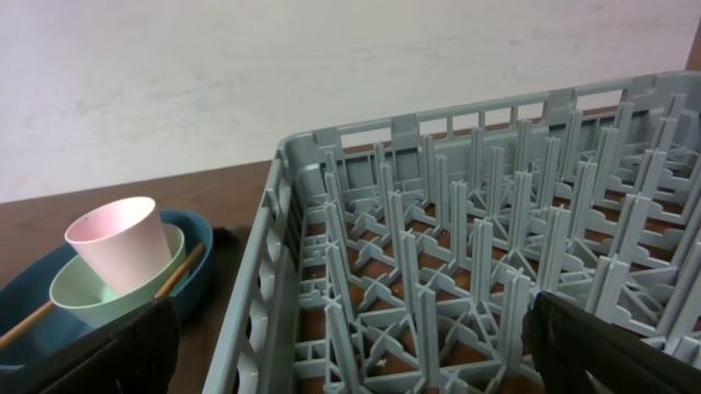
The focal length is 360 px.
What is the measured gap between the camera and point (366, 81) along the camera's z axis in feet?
1.872

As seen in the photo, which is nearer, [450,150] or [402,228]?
[402,228]

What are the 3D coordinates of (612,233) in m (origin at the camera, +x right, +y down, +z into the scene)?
(0.248, 0.036, 0.328)

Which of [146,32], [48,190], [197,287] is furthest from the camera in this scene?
[48,190]

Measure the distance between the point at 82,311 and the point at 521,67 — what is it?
2.115 feet

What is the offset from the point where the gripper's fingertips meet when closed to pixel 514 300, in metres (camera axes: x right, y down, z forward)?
(0.099, 0.027, 0.114)

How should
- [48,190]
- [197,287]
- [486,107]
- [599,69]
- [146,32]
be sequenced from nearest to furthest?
1. [197,287]
2. [486,107]
3. [146,32]
4. [599,69]
5. [48,190]

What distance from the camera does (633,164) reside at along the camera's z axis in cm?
42.3

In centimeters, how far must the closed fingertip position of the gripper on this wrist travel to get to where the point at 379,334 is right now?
18.3

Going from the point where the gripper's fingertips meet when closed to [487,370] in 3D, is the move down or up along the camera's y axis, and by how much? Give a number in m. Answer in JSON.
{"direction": "down", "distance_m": 0.081}

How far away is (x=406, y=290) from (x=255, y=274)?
0.382 feet

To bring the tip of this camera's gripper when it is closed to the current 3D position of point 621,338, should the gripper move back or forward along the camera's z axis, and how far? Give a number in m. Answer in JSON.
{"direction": "back", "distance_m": 0.026}

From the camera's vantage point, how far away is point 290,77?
56.4 cm

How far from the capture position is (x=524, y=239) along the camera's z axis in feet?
1.048

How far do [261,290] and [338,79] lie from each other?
406 mm

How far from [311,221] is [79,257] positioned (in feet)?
0.792

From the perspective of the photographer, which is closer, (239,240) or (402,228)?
(402,228)

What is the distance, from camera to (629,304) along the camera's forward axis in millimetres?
260

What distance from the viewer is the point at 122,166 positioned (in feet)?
2.079

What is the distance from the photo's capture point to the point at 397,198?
29.2 centimetres

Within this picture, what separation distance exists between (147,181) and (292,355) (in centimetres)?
51.7

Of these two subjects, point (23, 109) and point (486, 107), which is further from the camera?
point (23, 109)

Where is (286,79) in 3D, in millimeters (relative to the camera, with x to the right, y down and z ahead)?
(-97, -185, 566)

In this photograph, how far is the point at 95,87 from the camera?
1.852 feet

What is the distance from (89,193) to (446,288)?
648mm

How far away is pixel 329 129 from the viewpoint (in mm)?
423

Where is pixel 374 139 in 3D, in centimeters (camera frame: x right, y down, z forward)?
(4.7, -9.8, 62.6)
